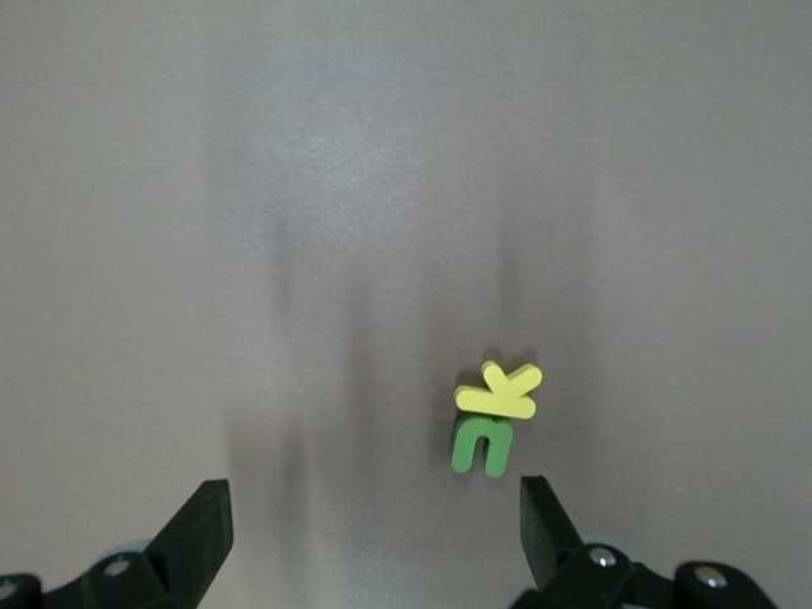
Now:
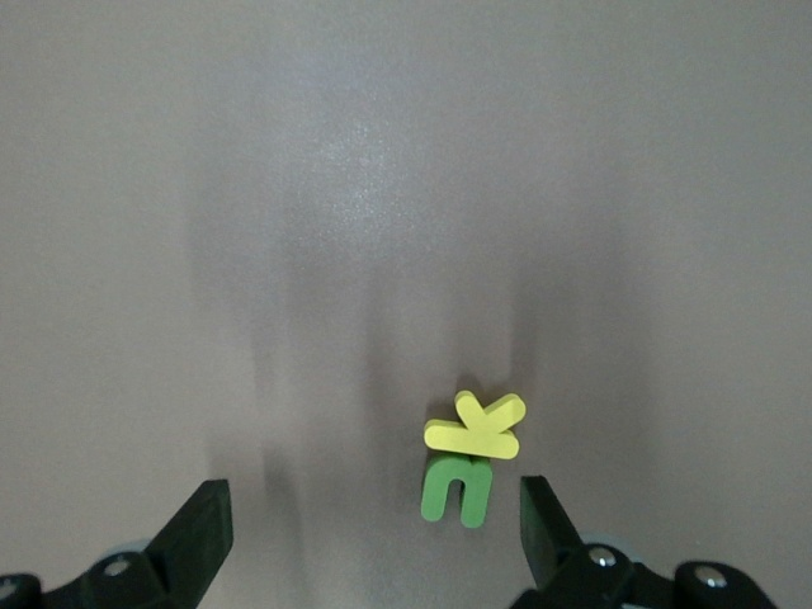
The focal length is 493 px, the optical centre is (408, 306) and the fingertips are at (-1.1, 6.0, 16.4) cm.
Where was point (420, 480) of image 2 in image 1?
[450, 437]
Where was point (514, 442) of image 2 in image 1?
[531, 404]
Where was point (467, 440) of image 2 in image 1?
[492, 403]
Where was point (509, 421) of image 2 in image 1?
[527, 387]
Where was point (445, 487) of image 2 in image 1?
[473, 443]
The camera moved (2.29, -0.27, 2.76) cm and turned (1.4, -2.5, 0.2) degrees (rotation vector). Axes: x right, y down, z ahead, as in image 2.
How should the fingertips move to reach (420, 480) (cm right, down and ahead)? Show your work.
In image 1: (450, 437)
Lens distortion: small
Corrected for the turn = (450, 437) rotated by (-1.4, 2.5, -0.2) degrees = (473, 450)
Parallax in x = 473 - 420 = 53 px
Pixels from centre = 473 - 408 = 65 px
Depth = (focal length * move right - pixels from centre * move ahead) / parallax = (493 * 2.29 - 65 * 2.76) / 53 = (1128.97 - 179.4) / 53 = 949.57 / 53 = 17.9 cm
Right of the camera = (x - centre x) * depth / focal length = (420 - 408) * 17.9 / 493 = 0.4 cm
Down from the camera = (y - centre y) * depth / focal length = (480 - 306) * 17.9 / 493 = 6.3 cm
Offset = (right, down, depth) - fingertips = (0.4, 6.3, 17.9) - (-1.1, 6.0, 16.4) = (1.5, 0.3, 1.5) cm
Is that point where the fingertips would close? maybe
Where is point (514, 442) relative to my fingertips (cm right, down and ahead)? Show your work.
In image 1: (531, 404)
Lens distortion: small
Corrected for the turn = (531, 404) rotated by (-1.4, 2.5, -0.2) degrees = (555, 417)
Parallax in x = 555 - 514 = 41 px
Pixels from centre = 555 - 408 = 147 px
Depth = (focal length * move right - pixels from centre * move ahead) / parallax = (493 * 2.29 - 147 * 2.76) / 41 = (1128.97 - 405.72) / 41 = 723.25 / 41 = 17.6 cm
Right of the camera = (x - centre x) * depth / focal length = (514 - 408) * 17.6 / 493 = 3.8 cm
Down from the camera = (y - centre y) * depth / focal length = (442 - 306) * 17.6 / 493 = 4.9 cm
Offset = (right, down, depth) - fingertips = (3.8, 4.9, 17.6) - (-1.1, 6.0, 16.4) = (4.9, -1.1, 1.2) cm
Is that point where the fingertips would close? maybe
